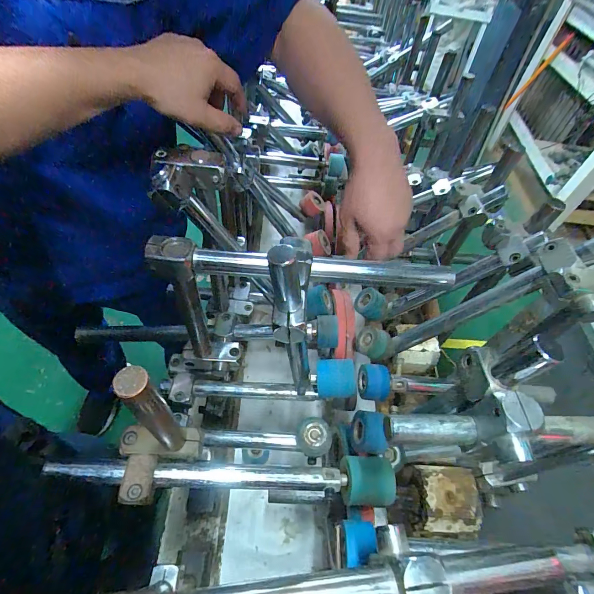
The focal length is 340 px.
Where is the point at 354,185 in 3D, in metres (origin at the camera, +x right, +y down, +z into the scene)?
(0.073, -0.140, 0.427)

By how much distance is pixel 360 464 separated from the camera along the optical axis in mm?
395

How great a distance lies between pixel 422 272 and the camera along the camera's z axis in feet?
1.105

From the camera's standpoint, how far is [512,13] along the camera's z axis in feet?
2.013

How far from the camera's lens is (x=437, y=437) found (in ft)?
0.954

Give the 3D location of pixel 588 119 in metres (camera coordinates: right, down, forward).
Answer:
(1.653, -1.006, 1.922)

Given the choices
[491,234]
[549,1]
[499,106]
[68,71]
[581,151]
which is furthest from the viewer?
[581,151]

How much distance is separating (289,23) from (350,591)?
891mm

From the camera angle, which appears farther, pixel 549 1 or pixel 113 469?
pixel 549 1

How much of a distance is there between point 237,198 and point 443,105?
0.515 metres

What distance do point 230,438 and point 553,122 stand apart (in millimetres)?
2752

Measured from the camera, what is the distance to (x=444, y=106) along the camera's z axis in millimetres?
716

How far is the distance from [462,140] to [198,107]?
0.629 metres

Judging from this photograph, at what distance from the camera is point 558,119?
2.135 m

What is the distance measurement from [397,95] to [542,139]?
1.942 m

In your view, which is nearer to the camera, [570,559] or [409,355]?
[570,559]

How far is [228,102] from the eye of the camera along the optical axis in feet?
1.327

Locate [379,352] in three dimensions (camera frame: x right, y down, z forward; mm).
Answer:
(123, 83, 509)

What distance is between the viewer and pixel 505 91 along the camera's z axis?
68.3 cm

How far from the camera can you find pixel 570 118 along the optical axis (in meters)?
2.050

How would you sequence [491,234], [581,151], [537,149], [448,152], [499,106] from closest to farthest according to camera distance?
[491,234], [499,106], [448,152], [581,151], [537,149]

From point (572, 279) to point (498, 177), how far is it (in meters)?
0.256

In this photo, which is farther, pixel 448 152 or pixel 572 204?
pixel 572 204
